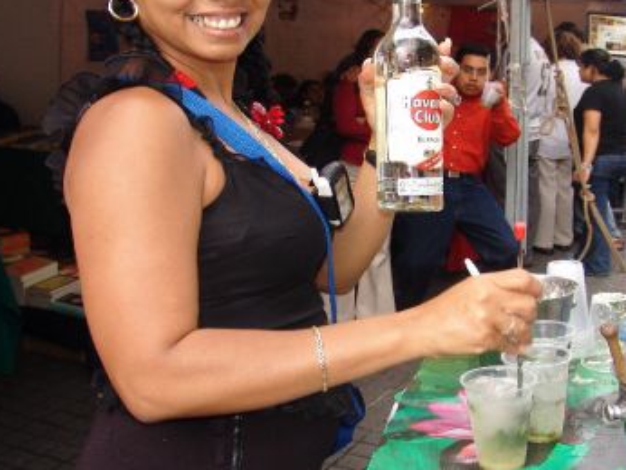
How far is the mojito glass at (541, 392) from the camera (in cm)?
156.5
